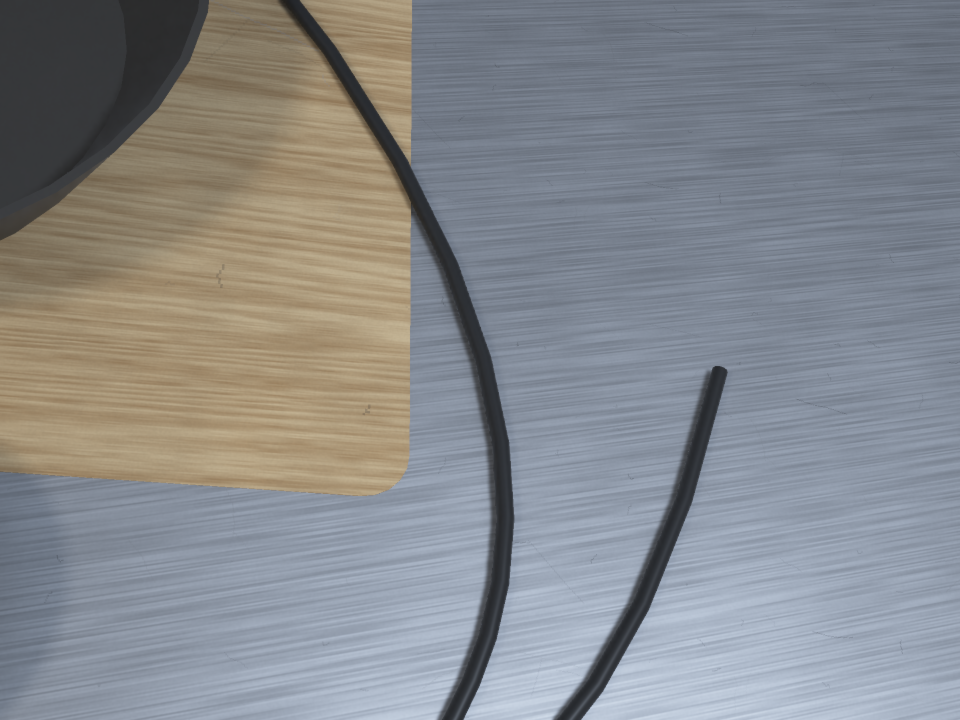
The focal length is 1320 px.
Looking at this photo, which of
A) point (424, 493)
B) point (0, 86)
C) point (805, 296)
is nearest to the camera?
point (424, 493)

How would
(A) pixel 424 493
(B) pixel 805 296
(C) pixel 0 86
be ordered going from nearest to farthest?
(A) pixel 424 493, (C) pixel 0 86, (B) pixel 805 296

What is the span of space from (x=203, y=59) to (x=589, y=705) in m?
0.252

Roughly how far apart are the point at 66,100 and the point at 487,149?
14.1cm

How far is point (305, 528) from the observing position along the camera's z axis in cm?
37.4

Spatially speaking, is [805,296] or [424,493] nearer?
[424,493]

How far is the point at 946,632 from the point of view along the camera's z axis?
40.0 centimetres

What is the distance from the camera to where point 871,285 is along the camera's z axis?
46.5 centimetres

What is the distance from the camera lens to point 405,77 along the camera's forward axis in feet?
1.540

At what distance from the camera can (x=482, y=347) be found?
41.1 cm

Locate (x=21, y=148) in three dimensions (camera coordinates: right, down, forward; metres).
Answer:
(-0.144, -0.066, 0.415)

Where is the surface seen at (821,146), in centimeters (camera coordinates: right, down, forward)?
(12.8, -8.0, 49.5)

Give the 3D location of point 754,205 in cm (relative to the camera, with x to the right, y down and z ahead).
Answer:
(9.8, -5.5, 47.3)

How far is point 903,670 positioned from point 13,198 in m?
0.303

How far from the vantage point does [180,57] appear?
39.4 centimetres

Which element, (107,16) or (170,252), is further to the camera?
(107,16)

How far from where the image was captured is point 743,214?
470 millimetres

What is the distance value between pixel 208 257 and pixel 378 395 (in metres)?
0.070

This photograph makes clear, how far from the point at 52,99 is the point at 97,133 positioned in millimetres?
20

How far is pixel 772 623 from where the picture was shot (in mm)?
389

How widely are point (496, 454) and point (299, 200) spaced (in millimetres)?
110

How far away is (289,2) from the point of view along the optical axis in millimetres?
470
